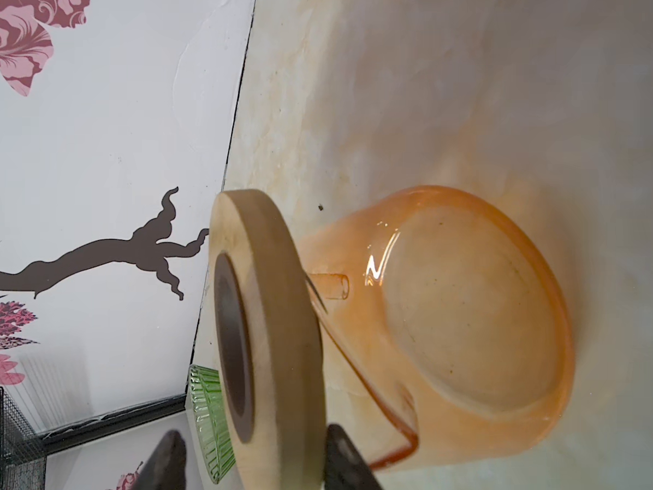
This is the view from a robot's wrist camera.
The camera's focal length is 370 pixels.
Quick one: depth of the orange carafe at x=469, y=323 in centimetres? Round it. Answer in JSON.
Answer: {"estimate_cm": 18}
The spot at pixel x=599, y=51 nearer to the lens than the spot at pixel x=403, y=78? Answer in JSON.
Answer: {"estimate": true}
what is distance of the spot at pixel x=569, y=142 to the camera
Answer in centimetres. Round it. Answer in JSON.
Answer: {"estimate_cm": 14}
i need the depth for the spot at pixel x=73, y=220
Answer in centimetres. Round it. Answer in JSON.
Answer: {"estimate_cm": 43}
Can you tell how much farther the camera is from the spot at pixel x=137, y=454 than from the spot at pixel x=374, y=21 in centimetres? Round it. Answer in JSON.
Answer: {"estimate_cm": 67}
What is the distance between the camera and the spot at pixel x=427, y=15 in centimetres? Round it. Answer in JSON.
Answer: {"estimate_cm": 17}
